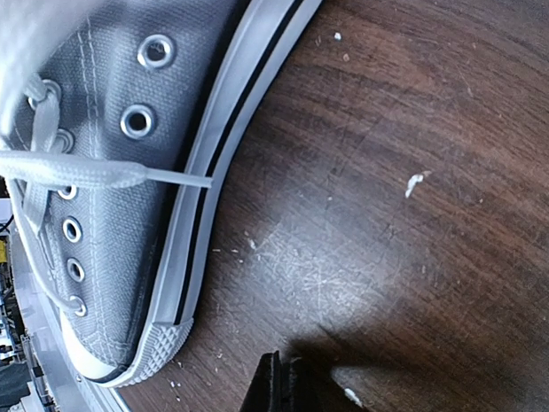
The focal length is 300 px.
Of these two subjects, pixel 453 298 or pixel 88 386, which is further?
pixel 88 386

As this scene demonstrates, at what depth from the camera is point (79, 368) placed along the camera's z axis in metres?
0.120

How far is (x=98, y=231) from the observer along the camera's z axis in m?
0.079

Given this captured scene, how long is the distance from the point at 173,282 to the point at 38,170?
5.9cm

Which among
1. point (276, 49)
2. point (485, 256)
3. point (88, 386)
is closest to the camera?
point (485, 256)

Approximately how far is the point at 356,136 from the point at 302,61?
0.031m

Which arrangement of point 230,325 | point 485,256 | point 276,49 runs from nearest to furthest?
point 485,256
point 276,49
point 230,325

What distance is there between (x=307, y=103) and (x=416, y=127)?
34mm

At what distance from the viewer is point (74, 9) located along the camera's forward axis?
54mm

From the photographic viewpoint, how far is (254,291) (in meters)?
0.102

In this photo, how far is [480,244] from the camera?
61 mm

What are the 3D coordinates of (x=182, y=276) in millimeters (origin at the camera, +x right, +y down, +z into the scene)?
(-33, 25, 102)

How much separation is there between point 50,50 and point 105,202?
46 millimetres

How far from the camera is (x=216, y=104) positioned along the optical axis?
0.083 meters

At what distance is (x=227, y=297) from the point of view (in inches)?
4.32

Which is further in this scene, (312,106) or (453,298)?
(312,106)

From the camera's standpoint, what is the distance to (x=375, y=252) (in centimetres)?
7.7

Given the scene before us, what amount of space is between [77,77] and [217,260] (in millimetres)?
80

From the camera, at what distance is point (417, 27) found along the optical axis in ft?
0.216

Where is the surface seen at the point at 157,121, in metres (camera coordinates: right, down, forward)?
(-0.031, -0.022, 0.074)

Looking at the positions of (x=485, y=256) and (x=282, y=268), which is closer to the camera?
(x=485, y=256)

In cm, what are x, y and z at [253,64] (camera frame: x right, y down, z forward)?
(-0.6, -4.2, 8.2)

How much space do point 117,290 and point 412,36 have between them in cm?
11.8
